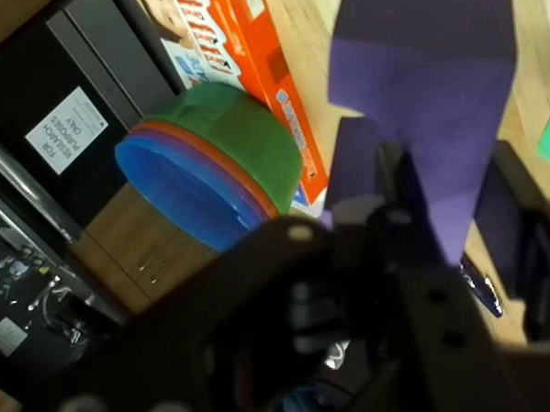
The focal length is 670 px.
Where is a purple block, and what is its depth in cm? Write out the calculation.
Location: (422, 40)
Edges: (329, 78), (499, 120)
Apparent size = sqrt((499 - 329)^2 + (120 - 78)^2) = 175 px
Actual size: about 3.9 cm
Distance = focal length * actual size / apparent size = 670 * 3.9 / 175 = 14.9 cm
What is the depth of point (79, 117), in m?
2.741
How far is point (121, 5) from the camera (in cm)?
279.3
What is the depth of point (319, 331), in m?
0.119
